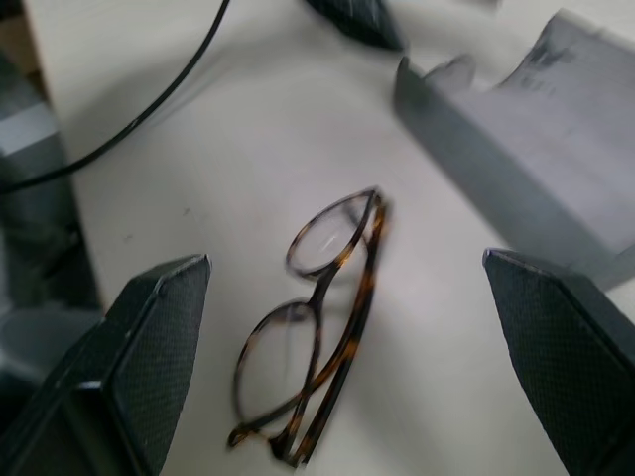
how much further back is point [63, 102] compared to point [564, 410]
27.4 cm.

Looking at this photo, what's the depth of point [580, 399]?
6.5 cm.

closer to camera: point [156, 380] or point [345, 418]?
Point [156, 380].

Could you figure out which of point [526, 147] and point [411, 331] is farther away?
Point [526, 147].

Report the point-to-point distance between point [564, 410] and point [411, 331].
10.4 cm.

